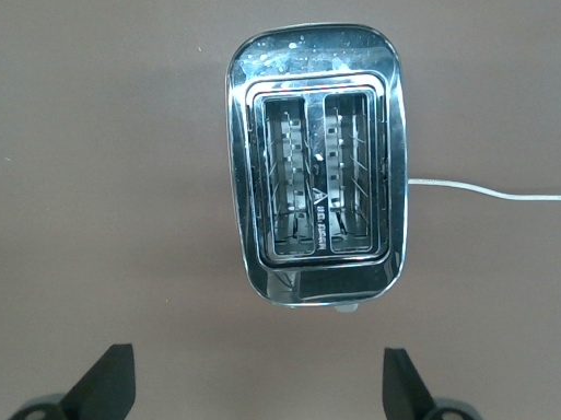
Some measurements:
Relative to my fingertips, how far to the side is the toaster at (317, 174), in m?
right: 0.038 m
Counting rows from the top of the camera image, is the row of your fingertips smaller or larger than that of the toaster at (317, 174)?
larger
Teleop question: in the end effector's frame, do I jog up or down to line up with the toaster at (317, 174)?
up
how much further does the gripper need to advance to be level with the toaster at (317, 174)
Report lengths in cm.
23.3 cm
